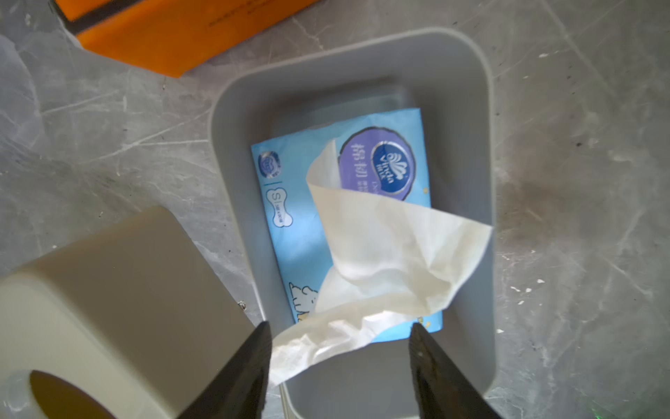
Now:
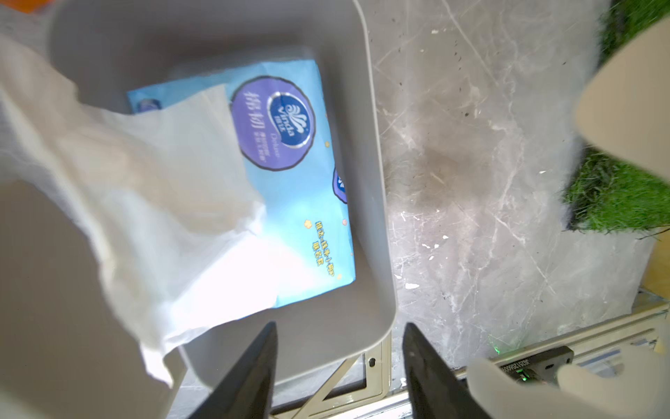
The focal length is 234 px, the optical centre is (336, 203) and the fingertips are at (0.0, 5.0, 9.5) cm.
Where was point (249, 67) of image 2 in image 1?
[357, 119]
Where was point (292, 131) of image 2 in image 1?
[391, 178]
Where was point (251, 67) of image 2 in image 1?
[359, 119]
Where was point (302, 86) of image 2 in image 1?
[404, 135]
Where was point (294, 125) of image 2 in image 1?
[394, 172]
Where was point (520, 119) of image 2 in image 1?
[654, 148]
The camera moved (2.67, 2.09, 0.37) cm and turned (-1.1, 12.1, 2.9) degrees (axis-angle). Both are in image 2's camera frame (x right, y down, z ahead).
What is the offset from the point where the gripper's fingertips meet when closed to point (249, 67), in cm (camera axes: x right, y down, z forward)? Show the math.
Match in image 1: (357, 119)
Lens distortion: small
With the camera's turn undone = (357, 119) rotated by (1.1, -12.1, -2.9) degrees = (303, 114)
Parallax in x = 303 - 249 = 54 px
Pixels from centre = 303 - 336 = -33 px
Depth = (focal length * move right - pixels from centre * move ahead) / parallax = (234 * 2.67 - (-33) * 0.37) / 54 = (624.78 - (-12.21)) / 54 = 636.99 / 54 = 11.8 cm
Right of the camera: about -4.4 cm
Down from the camera: about -6.5 cm
From the fingertips = (right, down, depth) - fingertips = (-4.4, -6.5, 11.8) - (0.0, 5.0, 9.5) = (-4.4, -11.5, 2.3) cm
Between the fingers? no
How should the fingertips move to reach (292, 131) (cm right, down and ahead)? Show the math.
Match in image 1: (391, 178)
Lens distortion: small
With the camera's turn undone = (391, 178) rotated by (1.1, -12.1, -2.9) degrees = (339, 173)
Parallax in x = 339 - 292 = 47 px
Pixels from centre = 339 - 336 = 3 px
Depth = (focal length * move right - pixels from centre * move ahead) / parallax = (234 * 2.67 - 3 * 0.37) / 47 = (624.78 - 1.11) / 47 = 623.67 / 47 = 13.3 cm
Right of the camera: about -2.5 cm
Down from the camera: about -3.9 cm
From the fingertips = (right, down, depth) - fingertips = (-2.5, -3.9, 13.3) - (0.0, 5.0, 9.5) = (-2.5, -8.9, 3.8) cm
Between the fingers? no
